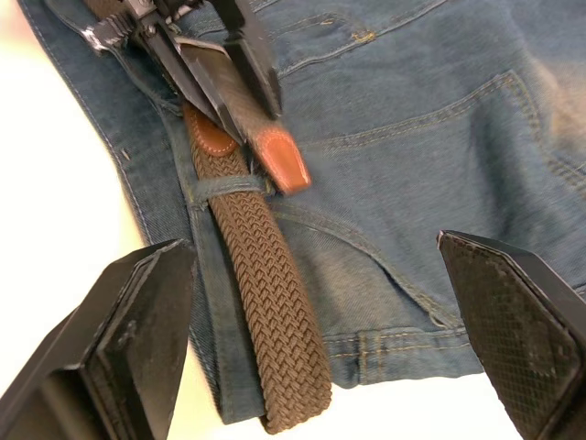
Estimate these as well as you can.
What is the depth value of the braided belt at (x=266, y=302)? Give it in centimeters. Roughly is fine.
I'd estimate 17 centimeters.
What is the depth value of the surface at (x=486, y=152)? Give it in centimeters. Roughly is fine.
I'd estimate 25 centimeters.
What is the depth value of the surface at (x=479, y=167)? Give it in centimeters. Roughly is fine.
I'd estimate 25 centimeters.
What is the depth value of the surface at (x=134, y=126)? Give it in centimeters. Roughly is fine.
I'd estimate 23 centimeters.
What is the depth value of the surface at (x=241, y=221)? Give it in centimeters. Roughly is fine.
I'd estimate 19 centimeters.
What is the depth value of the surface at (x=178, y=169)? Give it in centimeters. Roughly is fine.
I'd estimate 21 centimeters.
